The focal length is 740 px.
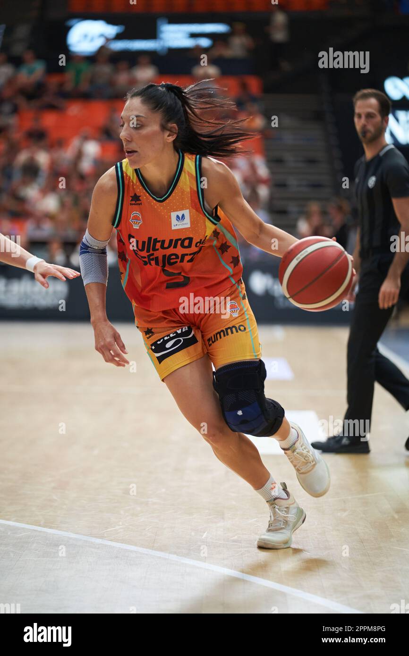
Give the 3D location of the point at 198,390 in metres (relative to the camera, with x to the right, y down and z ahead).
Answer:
(-0.03, 0.27, 3.18)

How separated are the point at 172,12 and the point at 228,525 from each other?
16105 millimetres

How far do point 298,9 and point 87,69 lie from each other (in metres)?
5.23

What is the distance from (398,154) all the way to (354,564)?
8.54 feet

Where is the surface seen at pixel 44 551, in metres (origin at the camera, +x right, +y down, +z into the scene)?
(-0.69, 0.97, 3.21)

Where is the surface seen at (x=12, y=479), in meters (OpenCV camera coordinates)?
(-1.11, 0.88, 4.29)

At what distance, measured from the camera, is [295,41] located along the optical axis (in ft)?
57.0

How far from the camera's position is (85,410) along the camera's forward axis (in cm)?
613

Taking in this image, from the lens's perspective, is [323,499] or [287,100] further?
[287,100]

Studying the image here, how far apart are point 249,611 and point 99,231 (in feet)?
5.48

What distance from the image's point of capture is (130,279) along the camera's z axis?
11.0 feet

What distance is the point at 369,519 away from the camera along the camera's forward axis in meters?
3.67

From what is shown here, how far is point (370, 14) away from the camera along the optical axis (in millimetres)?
16562

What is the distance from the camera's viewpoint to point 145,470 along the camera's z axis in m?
4.52

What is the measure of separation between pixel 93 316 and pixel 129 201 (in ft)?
1.72

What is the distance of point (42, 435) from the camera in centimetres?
532

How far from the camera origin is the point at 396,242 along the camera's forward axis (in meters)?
4.59

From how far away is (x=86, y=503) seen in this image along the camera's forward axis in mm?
3895
